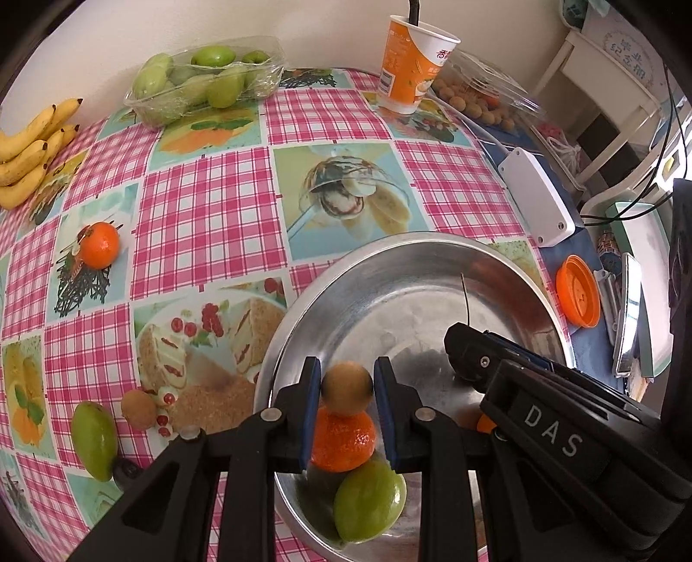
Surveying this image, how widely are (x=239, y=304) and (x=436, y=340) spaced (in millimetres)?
134

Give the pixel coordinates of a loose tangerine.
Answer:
[100, 245]

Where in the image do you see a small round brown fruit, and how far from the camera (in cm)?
[346,387], 11.2 cm

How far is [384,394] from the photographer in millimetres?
92

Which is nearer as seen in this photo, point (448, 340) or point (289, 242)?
point (448, 340)

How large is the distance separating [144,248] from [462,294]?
246mm

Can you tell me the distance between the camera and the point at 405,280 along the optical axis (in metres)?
0.176

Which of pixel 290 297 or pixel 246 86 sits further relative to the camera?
pixel 246 86

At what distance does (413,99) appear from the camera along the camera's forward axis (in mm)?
243

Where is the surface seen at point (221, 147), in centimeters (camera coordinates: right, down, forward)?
(-11.3, -13.7, 19.6)

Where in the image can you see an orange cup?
(411, 65)

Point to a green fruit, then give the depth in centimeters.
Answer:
(370, 503), 10.6 centimeters

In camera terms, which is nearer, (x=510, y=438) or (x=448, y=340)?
(x=510, y=438)

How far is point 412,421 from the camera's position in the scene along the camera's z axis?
0.075 metres

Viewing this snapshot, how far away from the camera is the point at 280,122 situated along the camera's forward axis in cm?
21.7

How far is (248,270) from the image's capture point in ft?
0.551

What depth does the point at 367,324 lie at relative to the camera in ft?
0.554

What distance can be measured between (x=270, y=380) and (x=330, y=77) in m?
0.369

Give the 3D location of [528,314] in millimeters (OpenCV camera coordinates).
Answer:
(146, 14, 175)

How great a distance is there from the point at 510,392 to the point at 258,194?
7.91 inches

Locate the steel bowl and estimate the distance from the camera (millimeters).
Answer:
(414, 250), 162 millimeters

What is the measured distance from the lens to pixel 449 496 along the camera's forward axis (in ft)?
0.149
